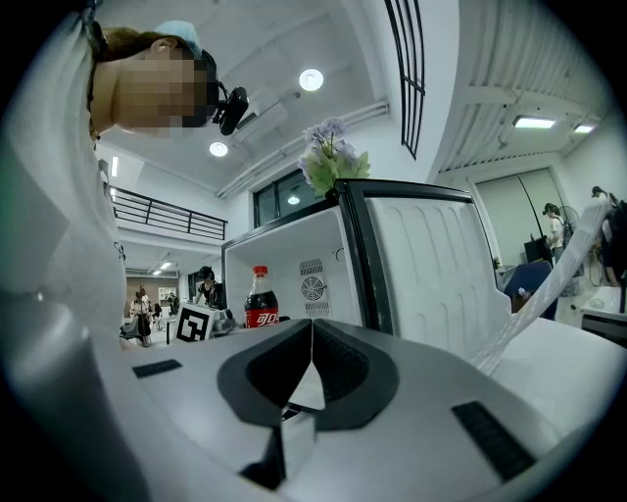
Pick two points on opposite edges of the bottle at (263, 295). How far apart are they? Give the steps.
Real span: about 5.0 cm
Endpoints: (247, 297), (275, 295)
Span in the image = sqrt((275 - 247)^2 + (297 - 295)^2) = 28 px
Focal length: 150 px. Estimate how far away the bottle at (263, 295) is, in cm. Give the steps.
Distance = focal length * real span / span in the image = 150 * 5.0 / 28 = 26.8 cm
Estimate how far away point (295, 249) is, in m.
0.465
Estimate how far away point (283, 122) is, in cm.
344.1
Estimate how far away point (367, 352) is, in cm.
6.1
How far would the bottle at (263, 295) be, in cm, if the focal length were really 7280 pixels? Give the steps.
Distance = focal length * real span / span in the image = 7280 * 5.0 / 28 = 1300.0 cm
